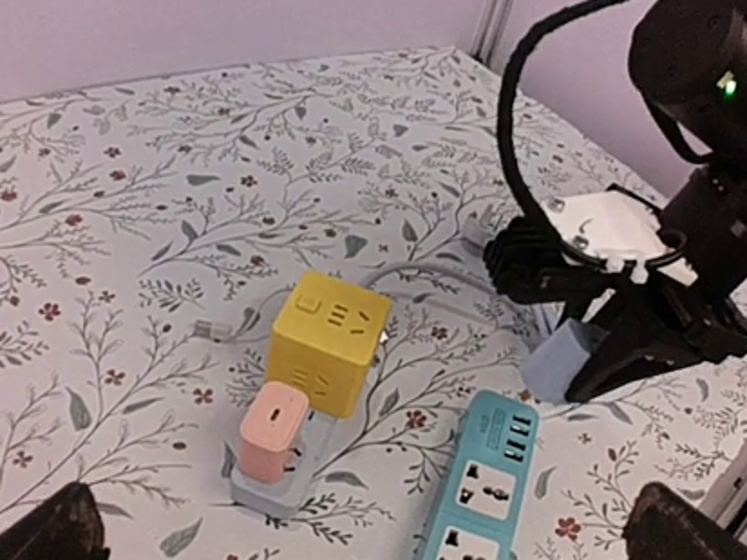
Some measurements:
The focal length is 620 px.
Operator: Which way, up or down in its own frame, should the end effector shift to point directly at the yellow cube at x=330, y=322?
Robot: Down.
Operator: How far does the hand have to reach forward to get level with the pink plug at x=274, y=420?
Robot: Approx. 177 millimeters.
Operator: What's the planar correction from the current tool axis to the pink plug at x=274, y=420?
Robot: Left: 49 millimeters / down: 145 millimeters.
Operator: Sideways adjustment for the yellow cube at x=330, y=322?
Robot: Left: 21 millimeters.
